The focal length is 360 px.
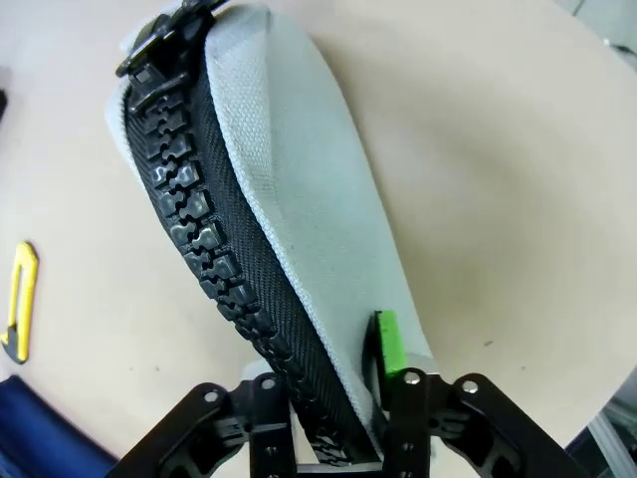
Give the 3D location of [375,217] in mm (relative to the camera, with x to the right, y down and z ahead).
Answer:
(24, -12, 149)

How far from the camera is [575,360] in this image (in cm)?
18.0

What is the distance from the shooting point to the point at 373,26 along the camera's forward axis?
0.147 m

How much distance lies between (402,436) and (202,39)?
11.6cm

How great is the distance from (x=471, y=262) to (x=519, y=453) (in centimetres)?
11.6

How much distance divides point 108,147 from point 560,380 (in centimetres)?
31.5

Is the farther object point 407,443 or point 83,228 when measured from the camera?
point 83,228

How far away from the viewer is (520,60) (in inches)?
5.51

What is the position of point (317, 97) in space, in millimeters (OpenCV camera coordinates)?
(0, -56, 128)

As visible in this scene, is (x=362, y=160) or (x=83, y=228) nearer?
(x=362, y=160)

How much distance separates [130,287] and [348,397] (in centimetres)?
17.0

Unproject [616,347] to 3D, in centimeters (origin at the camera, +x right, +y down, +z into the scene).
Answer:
(19.7, 6.6, 17.3)

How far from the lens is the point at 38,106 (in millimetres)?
182

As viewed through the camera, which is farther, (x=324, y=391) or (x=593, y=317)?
(x=593, y=317)

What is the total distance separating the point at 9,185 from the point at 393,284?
0.284m

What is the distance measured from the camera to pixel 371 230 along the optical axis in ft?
0.470

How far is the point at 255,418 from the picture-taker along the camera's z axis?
91mm

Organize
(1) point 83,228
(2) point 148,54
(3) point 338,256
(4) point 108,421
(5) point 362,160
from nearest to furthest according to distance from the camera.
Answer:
1. (2) point 148,54
2. (3) point 338,256
3. (5) point 362,160
4. (1) point 83,228
5. (4) point 108,421

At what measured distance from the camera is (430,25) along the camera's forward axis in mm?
142

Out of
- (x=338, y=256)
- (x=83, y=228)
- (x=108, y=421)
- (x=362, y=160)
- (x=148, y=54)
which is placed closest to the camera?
(x=148, y=54)

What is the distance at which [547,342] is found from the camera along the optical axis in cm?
17.9

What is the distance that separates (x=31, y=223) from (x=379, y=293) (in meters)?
0.250

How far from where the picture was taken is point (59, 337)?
0.779 feet
